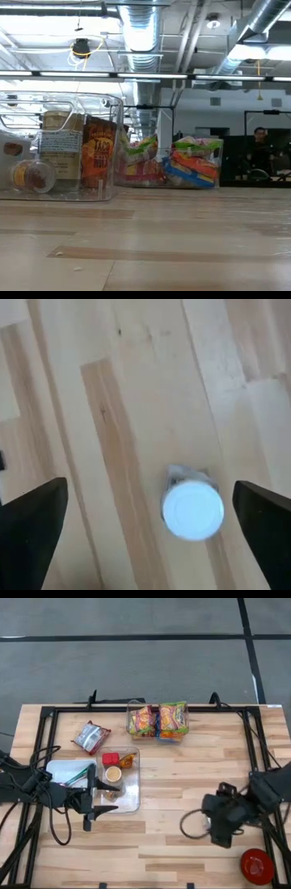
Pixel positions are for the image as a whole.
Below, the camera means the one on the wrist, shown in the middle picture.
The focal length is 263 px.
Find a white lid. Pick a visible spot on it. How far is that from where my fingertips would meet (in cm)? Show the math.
Where the fingertips would meet: at (153, 490), depth ≈ 10.9 cm
White lid: at (192, 511), depth ≈ 18.9 cm
Ahead = object depth - fingertip depth = 18.9 - 10.9 = 8.0 cm
Right of the fingertips ≈ 3.6 cm
Down from the fingertips ≈ 2.8 cm
Distance = sqrt(ahead^2 + right^2 + down^2) = sqrt(8.0^2 + 3.6^2 + 2.8^2) = 9.2 cm
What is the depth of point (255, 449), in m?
0.288
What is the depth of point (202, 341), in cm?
29.1
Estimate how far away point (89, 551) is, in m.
0.319
